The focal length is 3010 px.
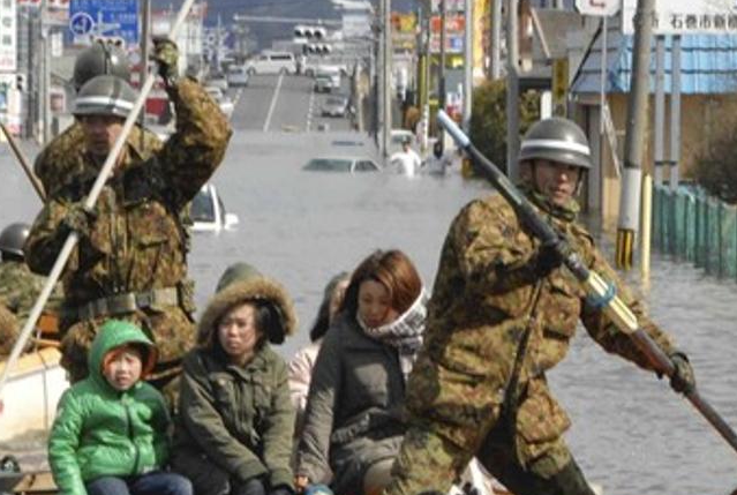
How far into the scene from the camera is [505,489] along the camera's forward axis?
13610 mm

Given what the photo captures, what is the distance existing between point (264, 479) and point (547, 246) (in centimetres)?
216

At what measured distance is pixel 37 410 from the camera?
19.4 metres

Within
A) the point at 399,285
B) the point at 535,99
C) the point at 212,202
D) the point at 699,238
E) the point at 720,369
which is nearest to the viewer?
the point at 399,285

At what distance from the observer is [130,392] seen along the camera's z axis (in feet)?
42.6

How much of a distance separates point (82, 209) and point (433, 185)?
57.6 metres

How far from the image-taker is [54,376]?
19582 mm

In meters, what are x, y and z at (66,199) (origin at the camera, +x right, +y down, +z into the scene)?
(-1.41, -0.23, 14.01)

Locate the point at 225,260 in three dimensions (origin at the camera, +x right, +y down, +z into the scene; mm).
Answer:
(-1836, 163, 38680)

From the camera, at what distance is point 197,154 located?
44.9 ft

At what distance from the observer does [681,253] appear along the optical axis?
38.1 m

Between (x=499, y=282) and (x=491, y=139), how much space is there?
5898cm

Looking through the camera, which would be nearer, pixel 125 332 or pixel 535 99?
pixel 125 332

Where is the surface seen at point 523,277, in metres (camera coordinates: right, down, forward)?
(0.58, 0.11, 11.40)

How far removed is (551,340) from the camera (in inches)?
470

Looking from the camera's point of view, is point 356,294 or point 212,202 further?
point 212,202

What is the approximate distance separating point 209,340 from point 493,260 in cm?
174

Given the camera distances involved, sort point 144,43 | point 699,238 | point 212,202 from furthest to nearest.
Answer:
point 212,202
point 699,238
point 144,43

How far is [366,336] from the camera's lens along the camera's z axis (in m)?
12.7

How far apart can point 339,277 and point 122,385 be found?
118cm

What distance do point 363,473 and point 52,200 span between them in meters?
2.33

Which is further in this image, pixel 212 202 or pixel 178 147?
pixel 212 202

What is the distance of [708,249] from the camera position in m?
35.3
